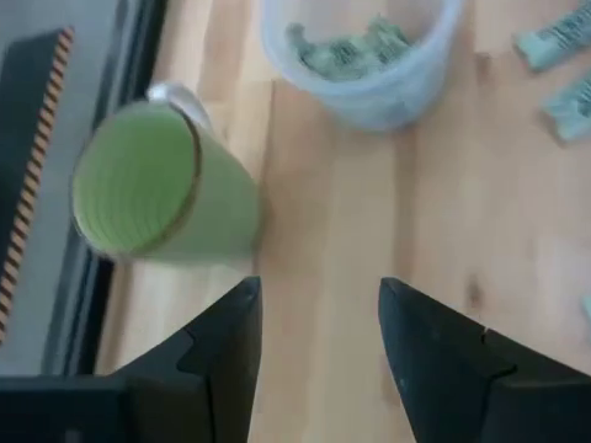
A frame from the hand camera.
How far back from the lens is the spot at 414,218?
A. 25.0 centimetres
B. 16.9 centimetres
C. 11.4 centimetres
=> A
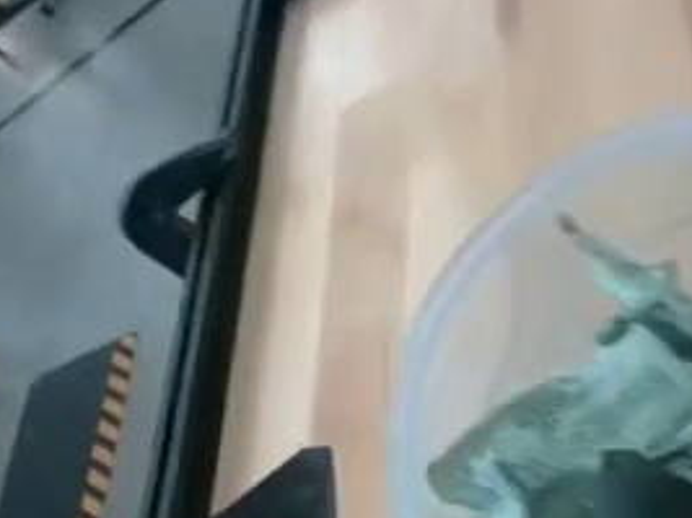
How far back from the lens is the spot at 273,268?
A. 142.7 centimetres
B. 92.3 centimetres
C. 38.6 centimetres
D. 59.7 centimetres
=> C
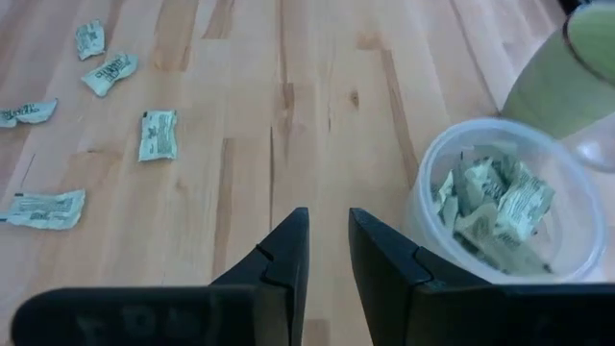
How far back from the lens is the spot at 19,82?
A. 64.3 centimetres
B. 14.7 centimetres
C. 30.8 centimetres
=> C
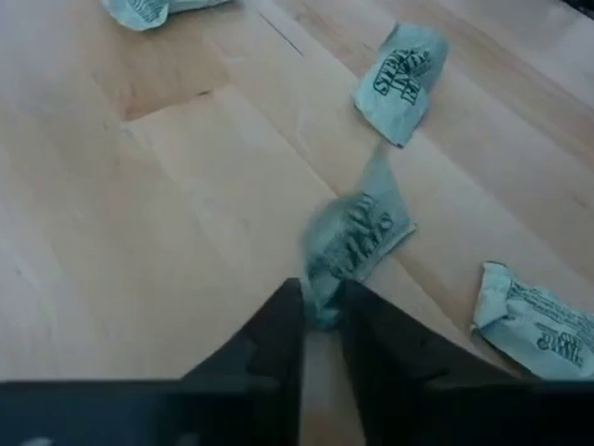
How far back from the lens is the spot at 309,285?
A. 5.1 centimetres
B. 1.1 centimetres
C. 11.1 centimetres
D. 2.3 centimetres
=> C
